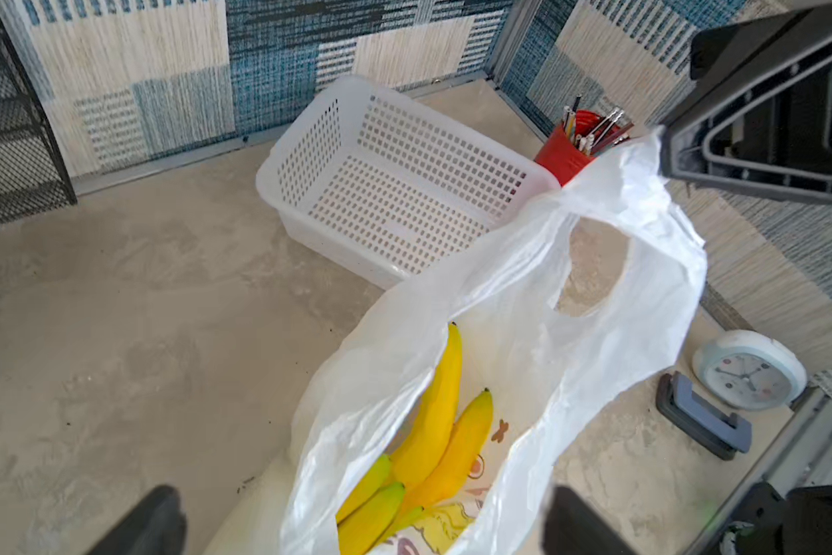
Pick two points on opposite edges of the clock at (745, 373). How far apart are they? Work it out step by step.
True size: about 10.3 cm
Opposite edges: (722, 399), (776, 341)
Size in the image = sqrt((776 - 722)^2 + (399 - 341)^2) = 79 px
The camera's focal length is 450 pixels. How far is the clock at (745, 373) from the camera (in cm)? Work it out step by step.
Distance from the camera = focal length * true size / size in the image = 450 * 10.3 / 79 = 58.7 cm
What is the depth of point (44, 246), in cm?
54.1
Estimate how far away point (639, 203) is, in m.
0.148
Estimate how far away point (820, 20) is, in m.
0.151
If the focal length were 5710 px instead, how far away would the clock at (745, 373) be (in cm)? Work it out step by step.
Distance from the camera = focal length * true size / size in the image = 5710 * 10.3 / 79 = 744.5 cm
